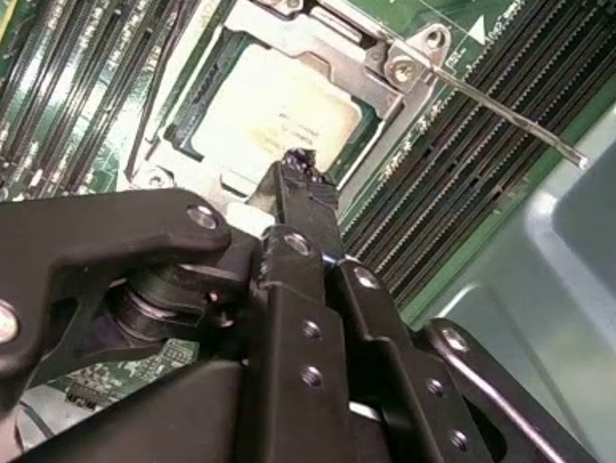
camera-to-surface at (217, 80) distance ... 18.9cm
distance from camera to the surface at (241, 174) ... 20.2cm
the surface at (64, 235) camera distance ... 8.7cm
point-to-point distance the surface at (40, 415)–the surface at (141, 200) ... 20.7cm
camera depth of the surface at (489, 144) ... 21.3cm
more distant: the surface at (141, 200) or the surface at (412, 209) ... the surface at (412, 209)
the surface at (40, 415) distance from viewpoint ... 27.1cm
